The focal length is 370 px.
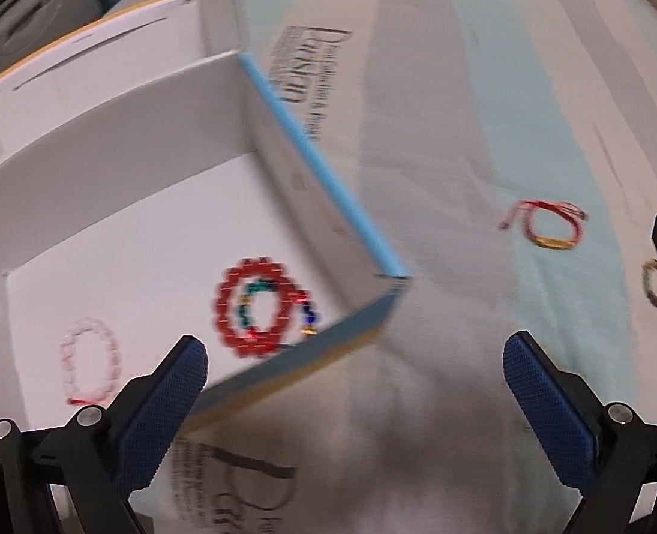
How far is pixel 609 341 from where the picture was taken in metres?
0.276

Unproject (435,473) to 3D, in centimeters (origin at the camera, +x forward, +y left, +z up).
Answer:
(24.0, -7.7, -15.8)

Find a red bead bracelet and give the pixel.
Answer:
(261,314)

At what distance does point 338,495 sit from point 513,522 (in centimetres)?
14.8

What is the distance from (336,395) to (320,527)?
111 millimetres

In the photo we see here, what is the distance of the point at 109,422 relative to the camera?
7.0 cm

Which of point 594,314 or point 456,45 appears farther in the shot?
point 456,45

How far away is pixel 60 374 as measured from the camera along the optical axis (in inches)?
10.15

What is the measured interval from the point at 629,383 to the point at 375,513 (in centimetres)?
26.7

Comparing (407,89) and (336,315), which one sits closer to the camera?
(336,315)

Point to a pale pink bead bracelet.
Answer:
(90, 368)

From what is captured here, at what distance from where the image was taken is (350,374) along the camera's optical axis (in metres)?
0.271

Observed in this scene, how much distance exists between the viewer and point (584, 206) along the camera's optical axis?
336 mm

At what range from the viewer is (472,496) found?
0.231 meters

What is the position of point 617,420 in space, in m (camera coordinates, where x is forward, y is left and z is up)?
(0.059, -0.064, -0.037)

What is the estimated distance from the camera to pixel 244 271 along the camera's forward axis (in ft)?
0.979

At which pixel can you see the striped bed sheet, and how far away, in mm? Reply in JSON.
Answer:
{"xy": [447, 98], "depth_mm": 409}

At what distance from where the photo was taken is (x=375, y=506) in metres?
0.234

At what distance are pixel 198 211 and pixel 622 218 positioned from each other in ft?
1.536

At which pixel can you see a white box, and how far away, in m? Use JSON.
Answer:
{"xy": [117, 134], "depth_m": 0.261}
